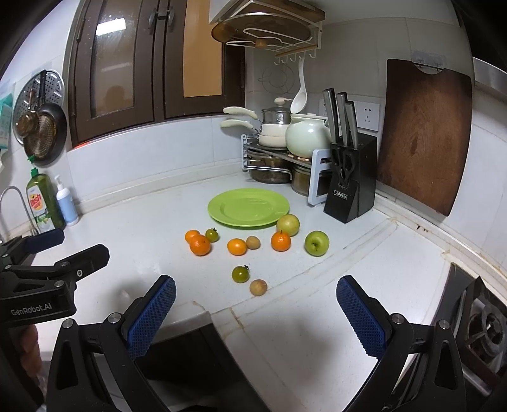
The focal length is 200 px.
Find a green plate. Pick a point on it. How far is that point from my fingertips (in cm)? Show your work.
Where the fingertips would meet: at (258, 271), depth ~ 12.9 cm
Green plate: at (240, 208), depth ~ 54.4 cm
Ahead = object depth - fingertip depth = 54.4 - 12.9 = 41.5 cm
Right of the fingertips ~ -4.6 cm
Down from the fingertips ~ -6.4 cm
Straight-line distance = sqrt(ahead**2 + right**2 + down**2) = sqrt(41.5**2 + (-4.6)**2 + (-6.4)**2) = 42.2 cm
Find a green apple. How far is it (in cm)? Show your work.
Position in the image: (317, 241)
Opposite edges: (317, 230), (317, 256)
Span in pixels = 256 - 230 = 26 px
True span ~ 4.9 cm
Depth = focal length * true span / span in pixels = 200 * 4.9 / 26 = 37.7 cm
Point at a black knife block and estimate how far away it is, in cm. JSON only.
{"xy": [345, 203], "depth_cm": 46.5}
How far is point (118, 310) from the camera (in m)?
0.24
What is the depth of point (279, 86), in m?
0.65
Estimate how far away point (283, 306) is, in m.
0.28
